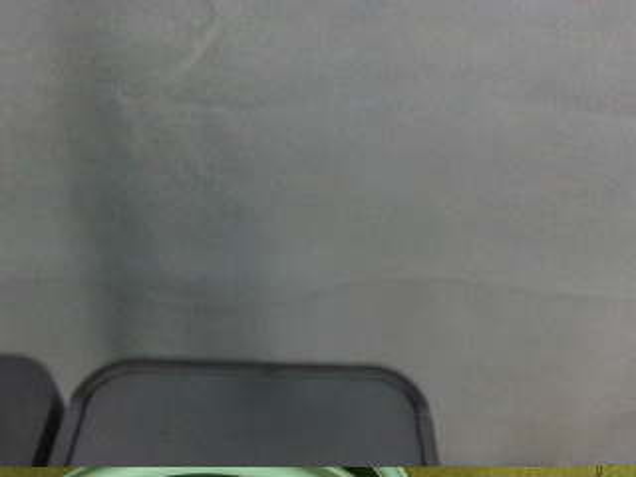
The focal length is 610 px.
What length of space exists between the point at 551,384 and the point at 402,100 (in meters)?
0.268

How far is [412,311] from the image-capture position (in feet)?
1.370

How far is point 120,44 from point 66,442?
0.180 meters

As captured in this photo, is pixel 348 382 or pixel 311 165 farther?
pixel 311 165

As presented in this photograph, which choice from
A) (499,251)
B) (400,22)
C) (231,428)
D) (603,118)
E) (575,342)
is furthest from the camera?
(575,342)

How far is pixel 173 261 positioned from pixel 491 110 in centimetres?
20.0

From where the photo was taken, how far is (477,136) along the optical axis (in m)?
0.344

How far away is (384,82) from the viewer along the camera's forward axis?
0.315 m

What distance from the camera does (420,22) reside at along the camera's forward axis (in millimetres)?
302

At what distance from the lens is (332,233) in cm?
36.5

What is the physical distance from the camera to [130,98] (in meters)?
0.299

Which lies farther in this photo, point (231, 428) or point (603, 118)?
point (603, 118)

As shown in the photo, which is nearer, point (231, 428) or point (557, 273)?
point (231, 428)

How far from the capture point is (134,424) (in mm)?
194

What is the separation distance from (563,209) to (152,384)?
272 millimetres

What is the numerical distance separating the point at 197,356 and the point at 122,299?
0.210 feet

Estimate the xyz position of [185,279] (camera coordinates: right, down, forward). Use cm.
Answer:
(-8.5, 2.5, 36.5)

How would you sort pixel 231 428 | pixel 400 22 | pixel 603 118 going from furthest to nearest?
pixel 603 118 → pixel 400 22 → pixel 231 428

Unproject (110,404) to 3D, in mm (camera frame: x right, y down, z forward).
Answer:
(-70, 54, 199)

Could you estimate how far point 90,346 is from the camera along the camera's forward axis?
40.3cm

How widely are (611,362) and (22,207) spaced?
414 mm

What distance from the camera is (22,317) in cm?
39.0

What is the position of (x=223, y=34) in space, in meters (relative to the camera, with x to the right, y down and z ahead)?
(-0.048, -0.094, 0.282)
